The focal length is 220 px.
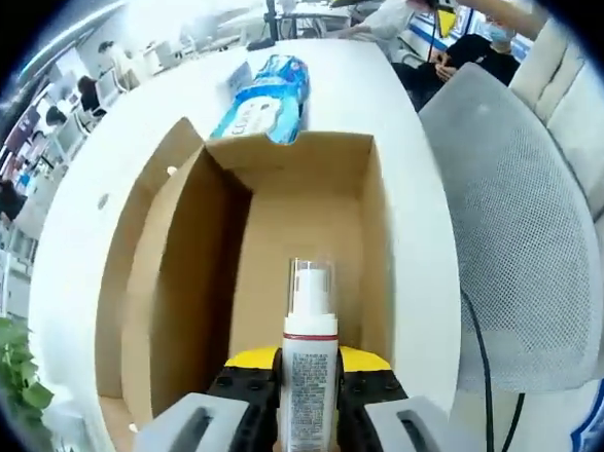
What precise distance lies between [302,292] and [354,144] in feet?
0.430

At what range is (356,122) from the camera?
0.999ft

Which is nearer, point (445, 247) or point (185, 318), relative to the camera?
point (185, 318)

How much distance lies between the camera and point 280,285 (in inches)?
8.15

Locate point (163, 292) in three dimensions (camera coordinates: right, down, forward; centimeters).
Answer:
(-10.3, 4.6, 13.0)

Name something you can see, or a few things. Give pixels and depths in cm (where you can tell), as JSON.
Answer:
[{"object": "grey mesh chair", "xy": [516, 217]}, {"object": "small white spray bottle", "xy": [309, 371], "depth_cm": 8.3}, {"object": "open box", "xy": [279, 278], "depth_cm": 21.0}]

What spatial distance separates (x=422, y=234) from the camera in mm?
219

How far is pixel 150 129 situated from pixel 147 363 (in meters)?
0.494

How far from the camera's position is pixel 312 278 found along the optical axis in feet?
0.353

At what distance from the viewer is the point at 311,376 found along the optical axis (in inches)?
3.23

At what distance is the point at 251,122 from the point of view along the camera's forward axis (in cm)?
26.3

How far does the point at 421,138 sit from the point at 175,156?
341 mm

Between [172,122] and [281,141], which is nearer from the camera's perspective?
[281,141]

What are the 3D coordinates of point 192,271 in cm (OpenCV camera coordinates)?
(-9.4, 3.7, 16.7)

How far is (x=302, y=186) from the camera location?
233 mm

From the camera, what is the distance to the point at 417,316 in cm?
18.2

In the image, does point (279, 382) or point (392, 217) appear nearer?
point (279, 382)

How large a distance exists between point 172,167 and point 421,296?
30.9cm
